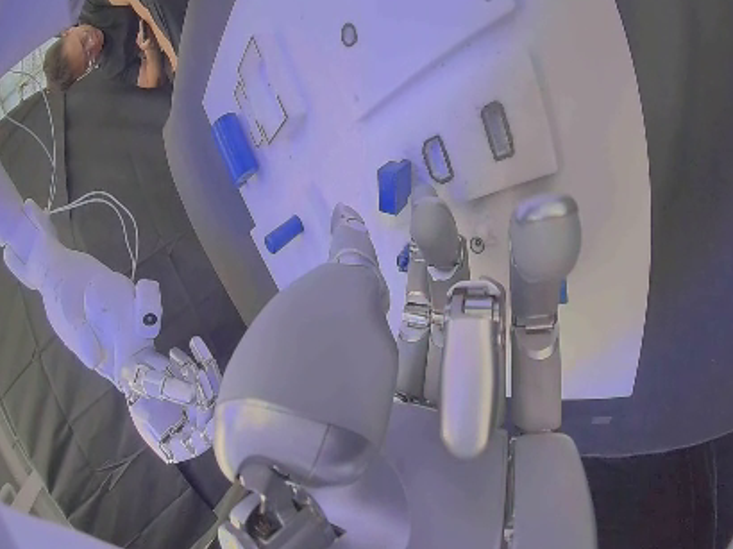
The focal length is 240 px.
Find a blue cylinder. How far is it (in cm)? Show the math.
Location: (231, 135)
Endpoints: (222, 117), (248, 178)
Apparent size = √((248 − 222)² + (178 − 117)²) = 66 px
True size ≈ 6.5 cm
Distance = focal length × true size ÷ apparent size = 240 × 6.5 ÷ 66 = 23.6 cm
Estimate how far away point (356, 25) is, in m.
0.126
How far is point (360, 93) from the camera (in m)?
0.147
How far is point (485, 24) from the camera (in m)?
0.091
